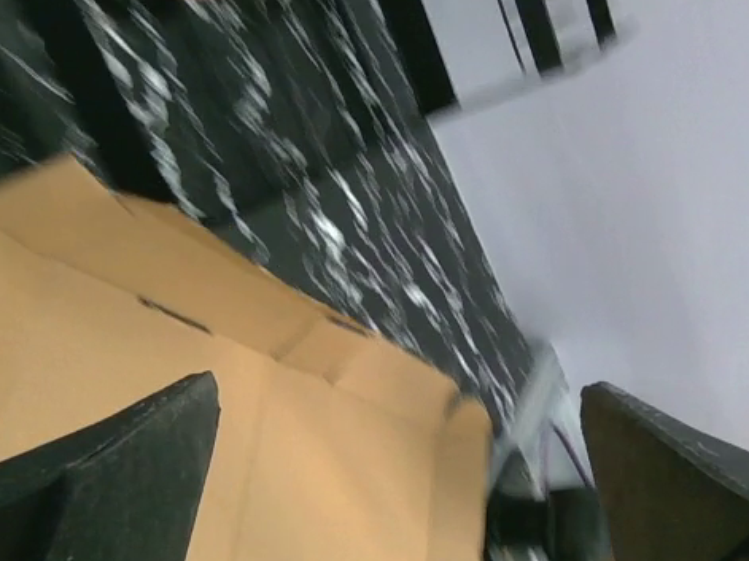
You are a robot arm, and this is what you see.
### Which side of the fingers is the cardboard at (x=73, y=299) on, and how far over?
left 7.9 inches

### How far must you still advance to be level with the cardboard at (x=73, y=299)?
6.4 inches

